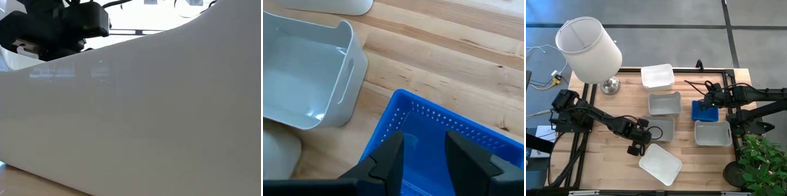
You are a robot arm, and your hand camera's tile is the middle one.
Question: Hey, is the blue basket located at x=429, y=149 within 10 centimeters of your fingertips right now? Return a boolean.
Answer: False

